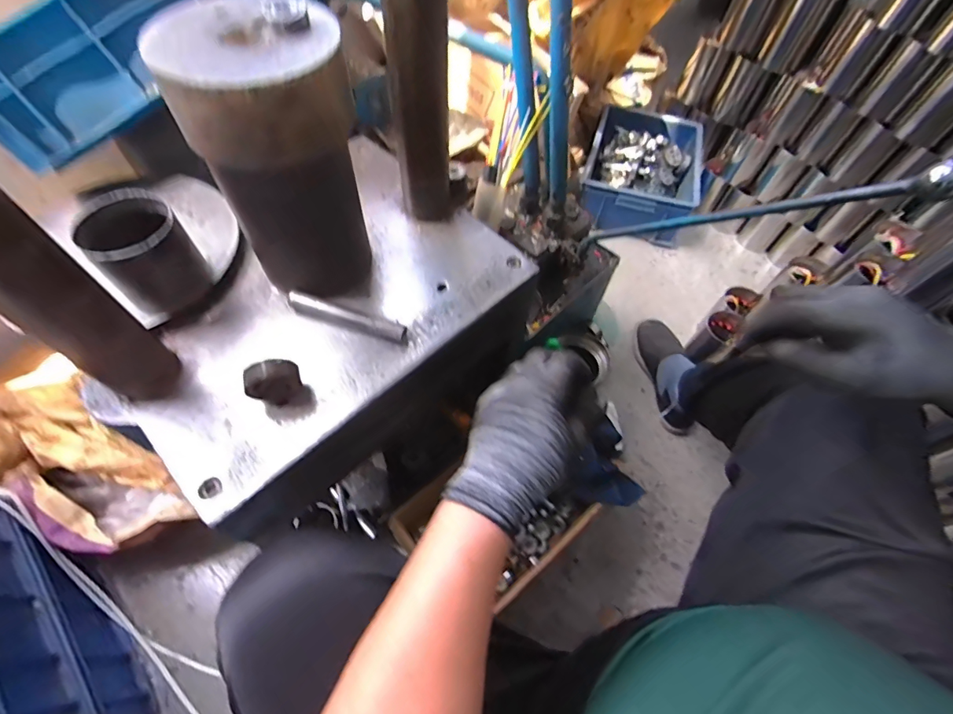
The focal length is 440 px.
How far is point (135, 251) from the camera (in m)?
0.42
